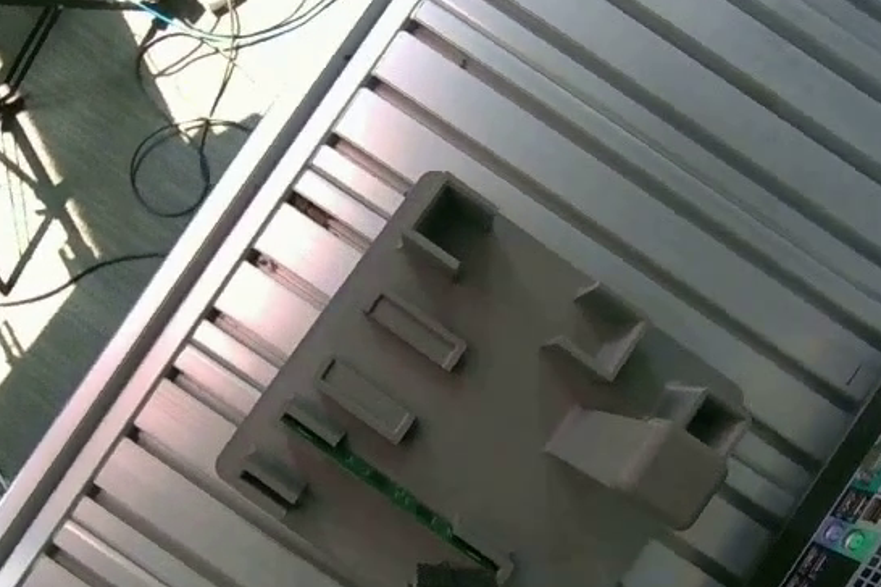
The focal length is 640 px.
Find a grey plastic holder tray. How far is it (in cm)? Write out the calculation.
Pixel: (478, 407)
Opposite edges: (319, 319), (637, 548)
Size in the image = sqrt((637 - 319)^2 + (548 - 319)^2) = 392 px
Real size ≈ 21.4 cm
Depth = focal length * real size / size in the image = 640 * 21.4 / 392 = 34.9 cm
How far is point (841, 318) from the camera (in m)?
0.36
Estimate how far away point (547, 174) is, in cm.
35.8
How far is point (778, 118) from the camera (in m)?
0.36
